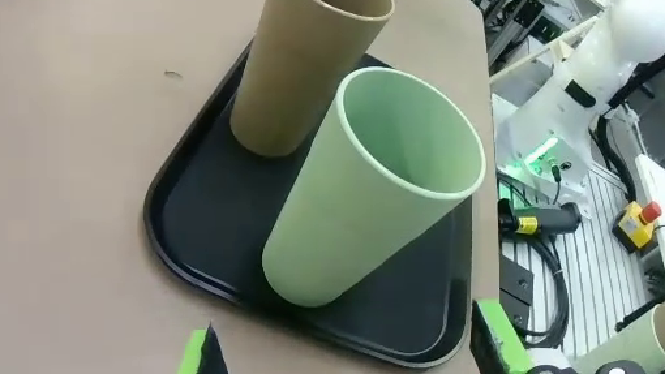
The width of the mint cup at pixel 334,244 is 0.07 meters.
Of the mint cup at pixel 334,244 and the tray at pixel 215,196, the camera is farther from the tray.
